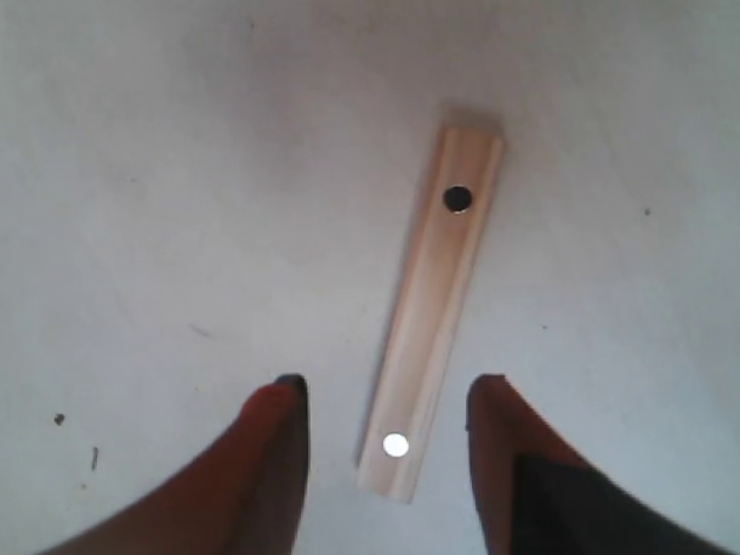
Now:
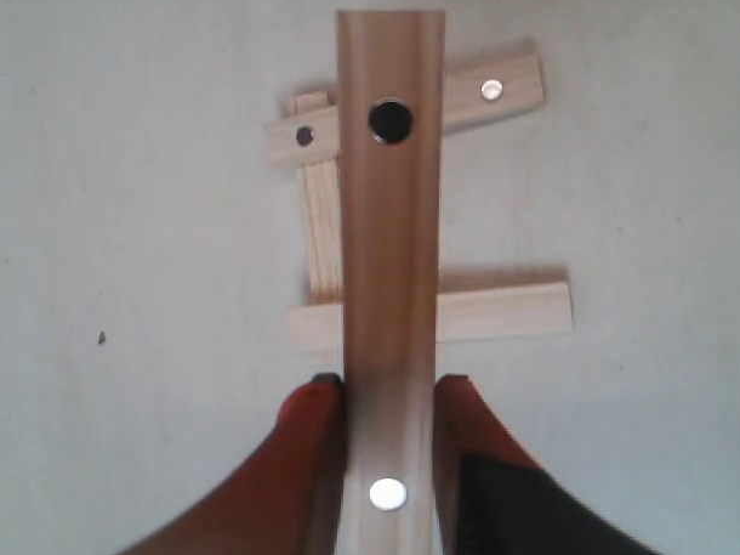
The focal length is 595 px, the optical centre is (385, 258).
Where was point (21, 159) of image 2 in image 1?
out of view
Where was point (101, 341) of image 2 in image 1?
out of view
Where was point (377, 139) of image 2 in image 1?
moved
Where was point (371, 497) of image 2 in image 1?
on the gripper
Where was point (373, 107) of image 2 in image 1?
moved
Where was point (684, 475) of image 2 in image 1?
[91, 227]
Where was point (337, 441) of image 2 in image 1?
on the gripper
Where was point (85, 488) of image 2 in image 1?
out of view
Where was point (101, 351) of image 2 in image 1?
out of view
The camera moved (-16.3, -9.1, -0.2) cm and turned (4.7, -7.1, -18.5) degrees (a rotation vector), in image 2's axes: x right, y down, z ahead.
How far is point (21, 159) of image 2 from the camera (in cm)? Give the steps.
Match in image 1: out of view, so can't triangulate
Depth ≈ 31.1 cm
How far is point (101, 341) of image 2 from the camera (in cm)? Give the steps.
Match in image 1: out of view, so can't triangulate
Depth ≈ 29.1 cm
